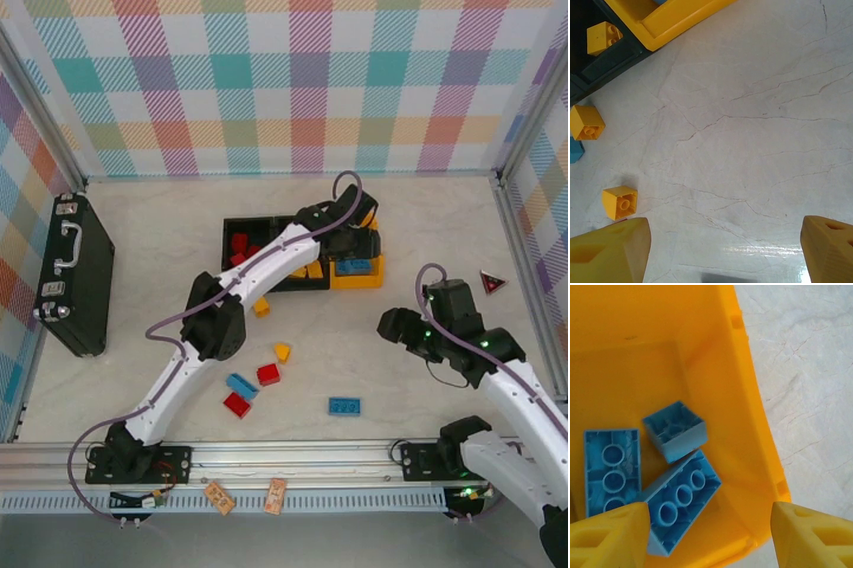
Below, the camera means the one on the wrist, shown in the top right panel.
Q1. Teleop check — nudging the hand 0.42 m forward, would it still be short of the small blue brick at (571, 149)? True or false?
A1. false

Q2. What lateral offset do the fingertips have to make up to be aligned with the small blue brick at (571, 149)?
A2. 0.229 m to the left

